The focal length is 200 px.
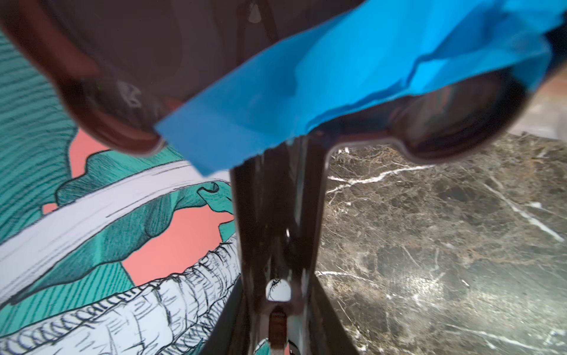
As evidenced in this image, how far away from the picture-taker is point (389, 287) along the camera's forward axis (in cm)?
35.0

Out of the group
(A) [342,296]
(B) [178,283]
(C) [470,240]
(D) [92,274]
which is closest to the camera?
(D) [92,274]

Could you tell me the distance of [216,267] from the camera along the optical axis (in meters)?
0.374

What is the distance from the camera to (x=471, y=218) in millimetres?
269

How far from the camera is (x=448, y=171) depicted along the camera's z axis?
279 millimetres

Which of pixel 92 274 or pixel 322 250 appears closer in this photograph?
pixel 92 274

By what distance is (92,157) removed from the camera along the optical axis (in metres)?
0.253

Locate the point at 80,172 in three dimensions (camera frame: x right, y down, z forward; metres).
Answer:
(-0.243, 0.000, 0.244)

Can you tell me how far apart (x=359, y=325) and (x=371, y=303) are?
58 mm

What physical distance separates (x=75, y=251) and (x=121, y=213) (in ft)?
0.189

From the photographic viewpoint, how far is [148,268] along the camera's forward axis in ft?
0.958

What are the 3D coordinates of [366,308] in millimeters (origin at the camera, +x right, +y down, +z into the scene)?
(170, 245, 380)

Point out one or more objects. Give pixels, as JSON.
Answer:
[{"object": "dark dustpan", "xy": [278, 215]}, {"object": "bright blue paper scrap", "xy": [337, 77]}]

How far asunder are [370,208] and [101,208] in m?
0.406

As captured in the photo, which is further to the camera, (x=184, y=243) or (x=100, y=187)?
(x=184, y=243)

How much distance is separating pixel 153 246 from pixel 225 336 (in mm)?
304

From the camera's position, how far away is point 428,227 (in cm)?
30.2

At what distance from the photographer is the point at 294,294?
0.074m
